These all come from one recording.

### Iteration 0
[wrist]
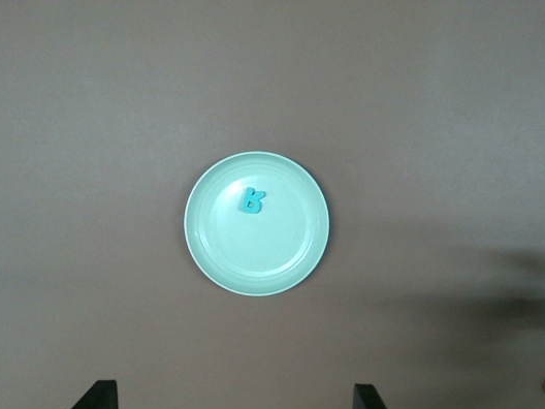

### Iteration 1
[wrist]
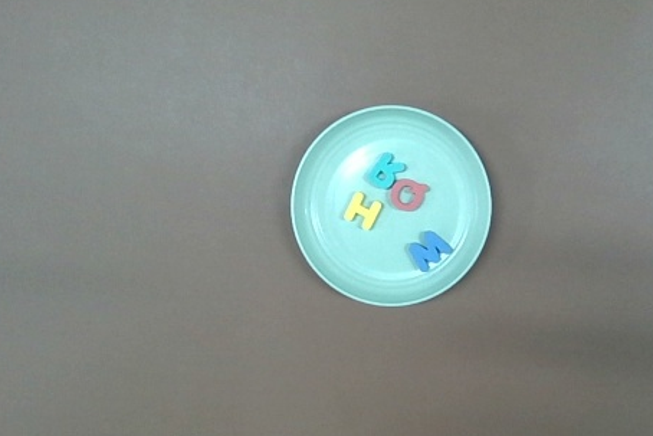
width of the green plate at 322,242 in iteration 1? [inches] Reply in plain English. 7.9 inches or so.
